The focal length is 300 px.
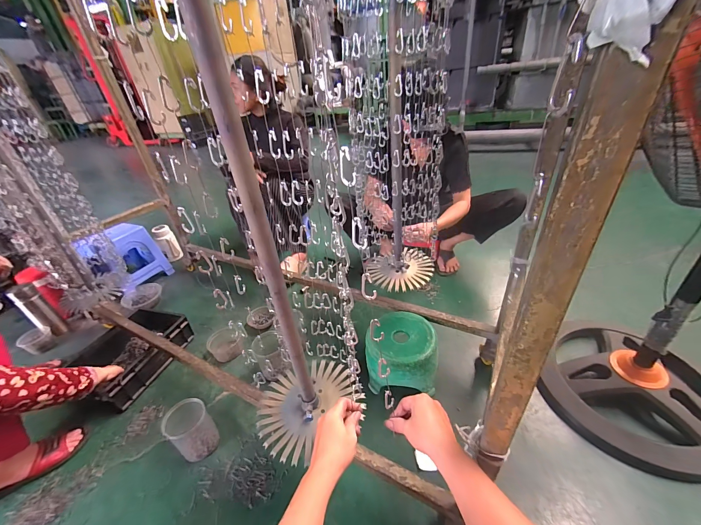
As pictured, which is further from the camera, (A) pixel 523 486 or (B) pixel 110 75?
(B) pixel 110 75

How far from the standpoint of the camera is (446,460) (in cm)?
36.9

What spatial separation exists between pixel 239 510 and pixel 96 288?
785 mm

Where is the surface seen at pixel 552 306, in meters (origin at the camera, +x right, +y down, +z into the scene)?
(0.158, 0.034, 0.233)

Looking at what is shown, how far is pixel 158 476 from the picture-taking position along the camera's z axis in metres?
0.771

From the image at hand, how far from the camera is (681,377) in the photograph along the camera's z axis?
818 millimetres

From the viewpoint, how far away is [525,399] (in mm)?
299

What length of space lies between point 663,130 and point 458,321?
1.987 ft

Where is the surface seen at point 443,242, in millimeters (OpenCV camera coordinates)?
(448, -96, 1434)

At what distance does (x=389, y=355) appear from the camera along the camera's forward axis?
851 mm

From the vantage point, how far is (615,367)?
0.843 metres

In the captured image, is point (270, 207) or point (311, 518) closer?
point (311, 518)

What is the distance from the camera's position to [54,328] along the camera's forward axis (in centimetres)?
124.8

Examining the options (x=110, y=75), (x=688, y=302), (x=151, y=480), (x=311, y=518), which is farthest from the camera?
(x=110, y=75)

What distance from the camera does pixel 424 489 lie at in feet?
1.865

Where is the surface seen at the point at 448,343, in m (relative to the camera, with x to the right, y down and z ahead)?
(0.359, 0.295, 1.084)

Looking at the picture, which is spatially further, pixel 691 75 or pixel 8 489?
pixel 8 489

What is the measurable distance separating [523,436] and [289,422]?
24.09 inches

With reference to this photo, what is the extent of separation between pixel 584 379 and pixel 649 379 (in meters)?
0.142

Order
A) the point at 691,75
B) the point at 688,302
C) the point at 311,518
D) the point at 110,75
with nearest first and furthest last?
the point at 311,518, the point at 691,75, the point at 688,302, the point at 110,75

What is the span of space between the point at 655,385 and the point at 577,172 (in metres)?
0.974

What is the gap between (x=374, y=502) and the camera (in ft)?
2.228

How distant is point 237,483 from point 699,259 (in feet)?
3.835
